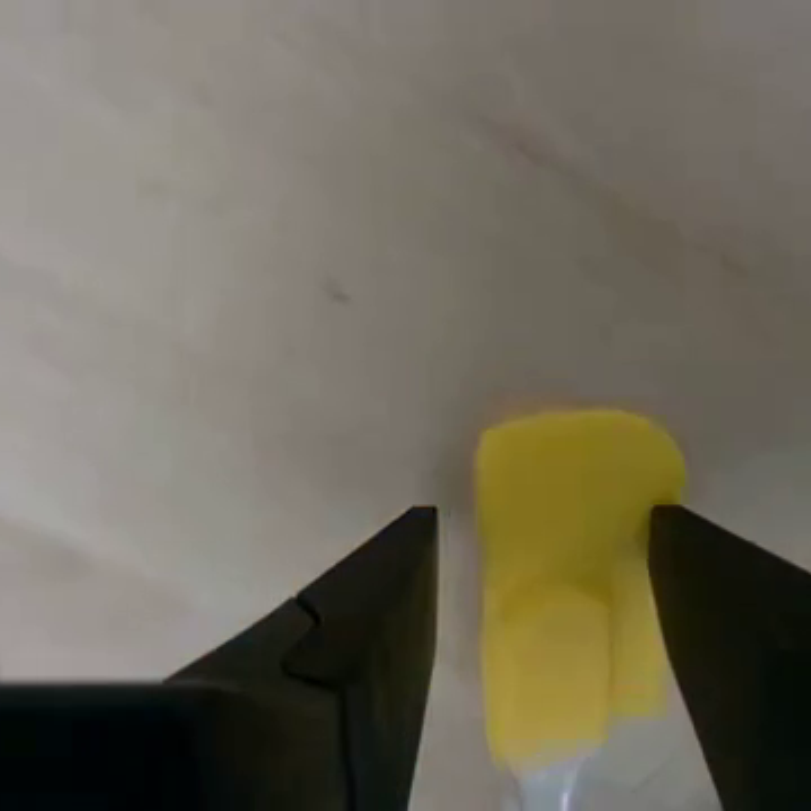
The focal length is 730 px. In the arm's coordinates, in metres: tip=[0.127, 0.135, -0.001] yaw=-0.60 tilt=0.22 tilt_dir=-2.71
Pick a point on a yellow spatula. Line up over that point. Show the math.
Yellow spatula: pixel (571, 539)
Where the gripper would land: (542, 527)
Offset right in the image ~ 0.004 m
Offset up in the image ~ -0.003 m
Image right, in the arm's axes = (cos(yaw), sin(yaw)) = (cos(-0.60), sin(-0.60)) = (0.825, -0.565)
Image up, in the arm's axes = (-sin(yaw), cos(yaw)) = (0.565, 0.825)
Move = offset right * image right + offset up * image up = 0.004 * (0.825, -0.565) + (-0.003) * (0.565, 0.825) = (0.002, -0.005) m
Goal = tip + move = (0.127, 0.135) + (0.002, -0.005) = (0.129, 0.130) m
Distance to move = sqrt(0.002**2 + (-0.005)**2) = 0.005 m
Already lined up (within 0.02 m)? 0.005 < 0.02, so yes
